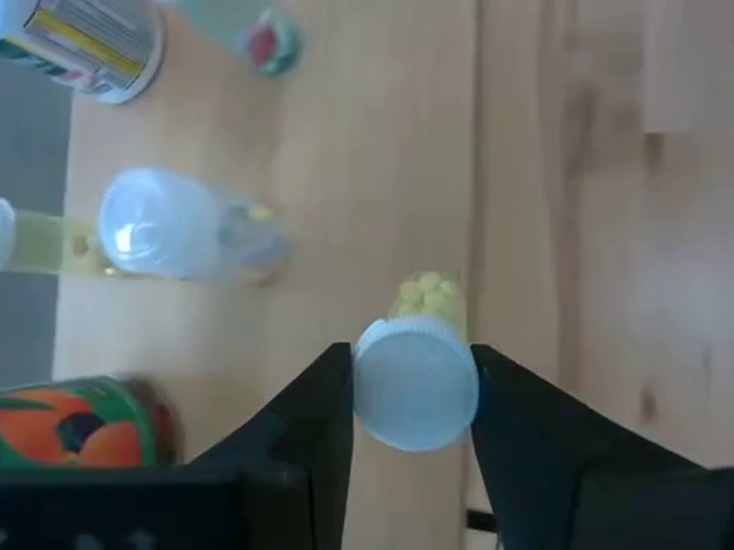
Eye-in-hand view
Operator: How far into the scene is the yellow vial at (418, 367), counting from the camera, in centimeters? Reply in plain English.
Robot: It's roughly 9.7 centimeters from the lens.
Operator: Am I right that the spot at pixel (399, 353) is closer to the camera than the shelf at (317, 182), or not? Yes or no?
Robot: Yes.
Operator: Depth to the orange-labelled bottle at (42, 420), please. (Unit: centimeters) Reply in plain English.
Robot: Depth: 15.7 centimeters.
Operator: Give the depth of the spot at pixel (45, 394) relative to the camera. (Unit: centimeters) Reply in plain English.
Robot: Maybe 16.8 centimeters.
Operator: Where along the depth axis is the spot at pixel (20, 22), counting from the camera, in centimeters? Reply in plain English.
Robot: 16.9 centimeters.
